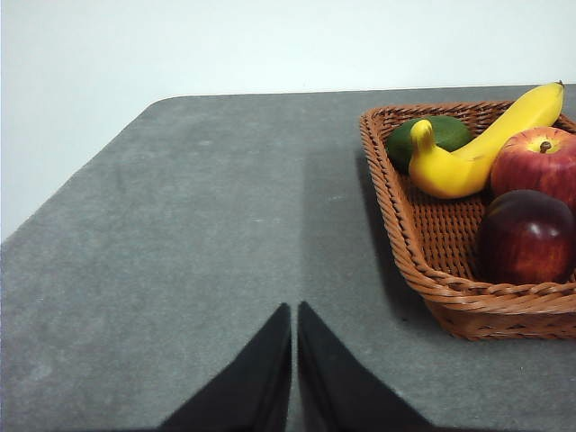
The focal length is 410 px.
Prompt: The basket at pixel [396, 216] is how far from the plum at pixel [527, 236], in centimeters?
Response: About 7.6 centimeters

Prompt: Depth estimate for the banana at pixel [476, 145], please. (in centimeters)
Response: About 36.1 centimeters

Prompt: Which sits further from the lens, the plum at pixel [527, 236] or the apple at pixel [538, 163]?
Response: The apple

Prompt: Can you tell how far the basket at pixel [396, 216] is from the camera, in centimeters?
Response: About 26.7 centimeters

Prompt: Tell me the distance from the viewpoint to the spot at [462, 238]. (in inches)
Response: About 12.9 inches

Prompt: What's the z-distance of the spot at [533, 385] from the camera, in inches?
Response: About 9.0 inches

